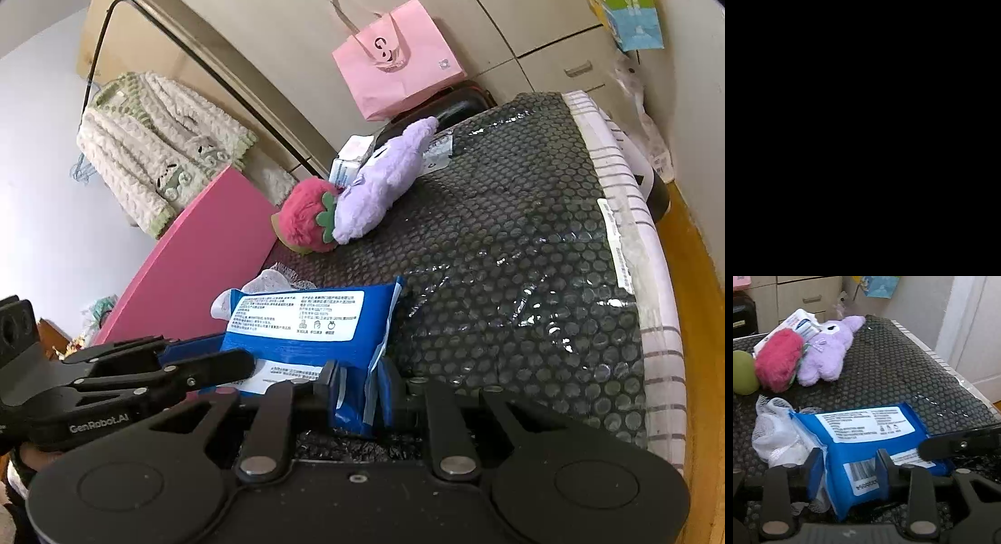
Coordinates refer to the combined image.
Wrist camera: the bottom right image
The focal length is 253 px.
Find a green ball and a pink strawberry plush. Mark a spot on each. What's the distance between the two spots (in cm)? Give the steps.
Green ball: at (740, 371), depth ≈ 23.6 cm
Pink strawberry plush: at (778, 364), depth ≈ 23.0 cm
Gap across the image ≈ 4.2 cm
Depth gap = 23.6 - 23.0 = 0.6 cm
Distance = √(gap across the image² + depth gap²) = √(4.2² + 0.6²) = 4.2 cm
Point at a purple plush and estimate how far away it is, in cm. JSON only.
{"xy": [826, 353], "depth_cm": 26.7}
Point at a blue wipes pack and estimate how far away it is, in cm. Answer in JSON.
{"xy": [867, 437], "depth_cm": 18.2}
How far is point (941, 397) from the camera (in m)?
0.28
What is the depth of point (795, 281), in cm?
106.2
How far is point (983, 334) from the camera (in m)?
0.85
